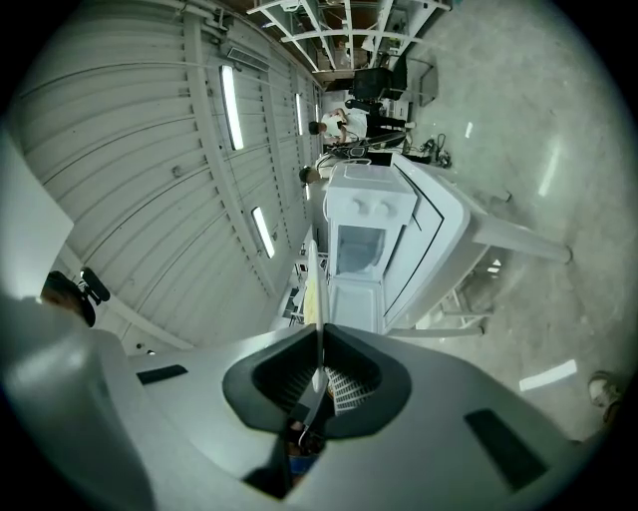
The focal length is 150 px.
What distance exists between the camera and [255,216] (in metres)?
2.44

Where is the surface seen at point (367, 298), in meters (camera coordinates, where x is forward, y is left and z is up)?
(0.603, -0.200, -0.192)

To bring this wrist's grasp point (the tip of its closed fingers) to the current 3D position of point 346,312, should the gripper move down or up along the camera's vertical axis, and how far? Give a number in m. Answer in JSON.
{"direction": "down", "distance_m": 0.185}

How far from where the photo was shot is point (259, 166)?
2.83 metres

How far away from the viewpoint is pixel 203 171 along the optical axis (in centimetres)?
159.3

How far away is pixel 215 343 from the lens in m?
2.06

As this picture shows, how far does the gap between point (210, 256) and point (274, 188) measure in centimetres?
241.3

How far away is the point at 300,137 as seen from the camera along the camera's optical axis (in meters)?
4.12

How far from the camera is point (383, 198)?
14.01 inches

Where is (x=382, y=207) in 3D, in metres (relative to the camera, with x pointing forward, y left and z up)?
(0.363, -0.161, 0.118)

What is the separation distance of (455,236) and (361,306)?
448mm

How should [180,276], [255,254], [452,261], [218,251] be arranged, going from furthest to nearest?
[255,254] → [218,251] → [180,276] → [452,261]

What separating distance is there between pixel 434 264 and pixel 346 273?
16.70 inches

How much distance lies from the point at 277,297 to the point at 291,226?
234.5 cm

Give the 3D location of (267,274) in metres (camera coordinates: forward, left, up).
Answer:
(3.411, 1.218, -0.513)

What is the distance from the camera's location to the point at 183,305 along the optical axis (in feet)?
5.00

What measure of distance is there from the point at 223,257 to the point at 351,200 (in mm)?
2521

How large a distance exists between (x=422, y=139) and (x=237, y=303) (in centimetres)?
416.0

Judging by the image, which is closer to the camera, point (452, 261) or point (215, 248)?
point (452, 261)

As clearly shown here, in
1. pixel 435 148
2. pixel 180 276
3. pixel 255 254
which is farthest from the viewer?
pixel 255 254

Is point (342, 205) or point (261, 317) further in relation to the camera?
point (261, 317)

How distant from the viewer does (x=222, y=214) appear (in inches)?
83.05

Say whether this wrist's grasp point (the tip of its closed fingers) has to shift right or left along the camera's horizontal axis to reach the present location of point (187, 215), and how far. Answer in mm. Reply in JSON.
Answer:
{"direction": "left", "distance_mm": 1641}

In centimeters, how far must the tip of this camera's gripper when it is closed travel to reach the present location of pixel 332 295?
52.9

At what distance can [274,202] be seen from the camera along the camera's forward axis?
374.2cm

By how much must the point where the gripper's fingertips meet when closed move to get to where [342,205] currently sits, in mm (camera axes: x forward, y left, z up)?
(290, -69, 183)

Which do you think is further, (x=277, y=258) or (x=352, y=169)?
(x=277, y=258)
